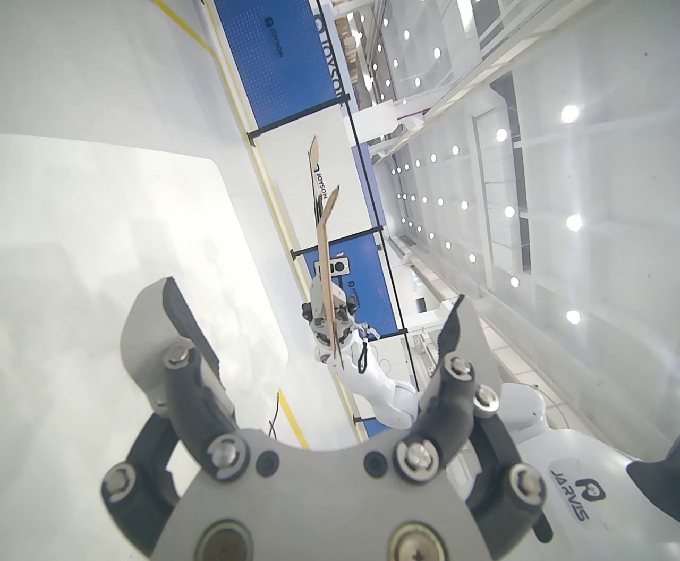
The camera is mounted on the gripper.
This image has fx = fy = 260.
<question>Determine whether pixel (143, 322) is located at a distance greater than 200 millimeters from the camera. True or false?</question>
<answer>False</answer>
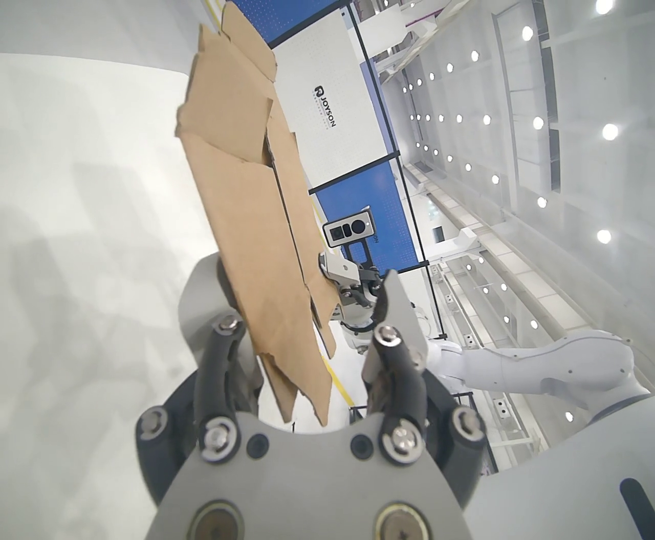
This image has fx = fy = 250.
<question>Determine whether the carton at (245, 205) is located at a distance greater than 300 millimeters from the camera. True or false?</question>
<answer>False</answer>
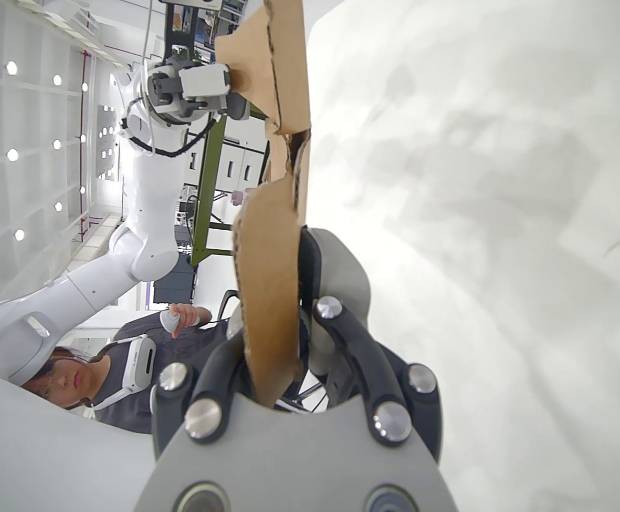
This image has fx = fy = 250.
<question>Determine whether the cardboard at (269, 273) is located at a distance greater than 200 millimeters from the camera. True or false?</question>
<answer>False</answer>
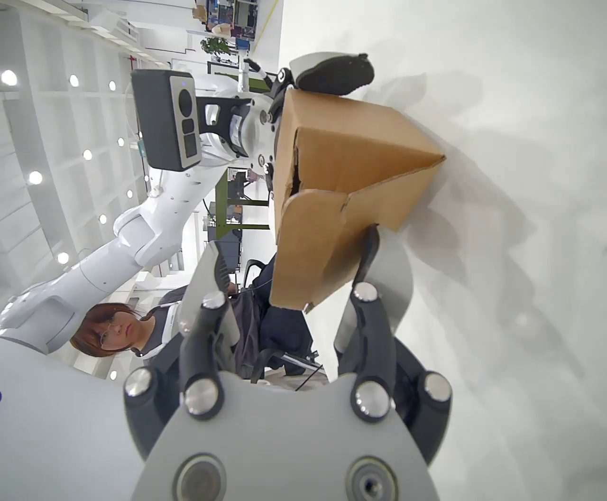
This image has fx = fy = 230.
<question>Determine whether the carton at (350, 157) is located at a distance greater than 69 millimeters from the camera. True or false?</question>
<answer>True</answer>
